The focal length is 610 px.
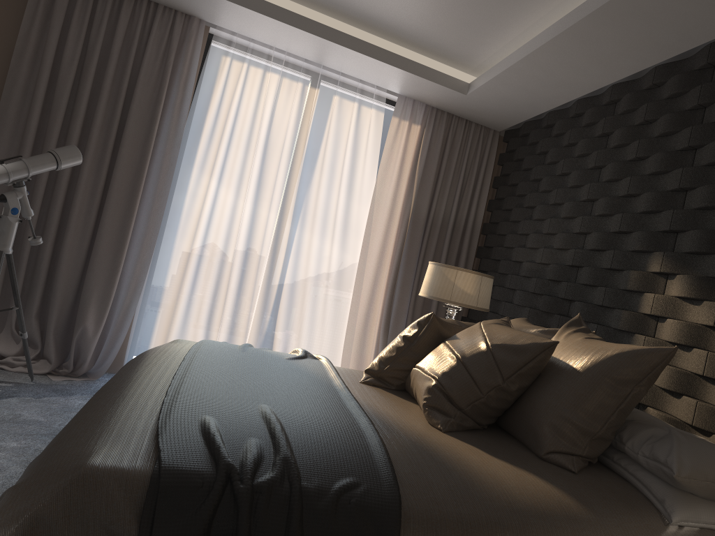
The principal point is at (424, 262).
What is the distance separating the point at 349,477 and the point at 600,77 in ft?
9.49

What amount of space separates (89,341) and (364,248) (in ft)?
6.57

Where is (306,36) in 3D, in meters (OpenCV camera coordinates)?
(-0.78, -1.49, 4.06)

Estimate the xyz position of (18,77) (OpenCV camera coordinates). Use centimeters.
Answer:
(-250, -114, 379)

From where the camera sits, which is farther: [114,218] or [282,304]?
[282,304]

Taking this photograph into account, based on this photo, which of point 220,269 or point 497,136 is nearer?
point 220,269

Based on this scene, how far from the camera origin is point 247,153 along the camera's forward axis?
14.4ft

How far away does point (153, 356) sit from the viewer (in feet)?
8.09

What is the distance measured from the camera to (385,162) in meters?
4.86

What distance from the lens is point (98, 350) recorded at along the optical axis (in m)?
4.06

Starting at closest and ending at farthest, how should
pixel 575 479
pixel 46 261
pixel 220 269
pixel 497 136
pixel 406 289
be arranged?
pixel 575 479 < pixel 46 261 < pixel 220 269 < pixel 406 289 < pixel 497 136

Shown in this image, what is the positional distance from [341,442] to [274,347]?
3110mm

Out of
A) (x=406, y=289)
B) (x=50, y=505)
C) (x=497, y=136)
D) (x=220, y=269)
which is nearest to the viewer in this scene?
(x=50, y=505)

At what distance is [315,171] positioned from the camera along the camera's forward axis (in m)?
4.63

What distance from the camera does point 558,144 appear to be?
4.21 meters

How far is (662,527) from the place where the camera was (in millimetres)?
1752

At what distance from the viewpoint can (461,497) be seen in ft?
5.26

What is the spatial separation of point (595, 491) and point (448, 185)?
3.51 m

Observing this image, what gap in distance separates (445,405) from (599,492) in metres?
0.59

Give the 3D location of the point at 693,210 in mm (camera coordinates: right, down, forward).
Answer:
(1190, -229, 2727)

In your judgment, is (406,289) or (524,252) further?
(406,289)

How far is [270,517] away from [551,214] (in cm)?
306

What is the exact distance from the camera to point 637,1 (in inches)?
105
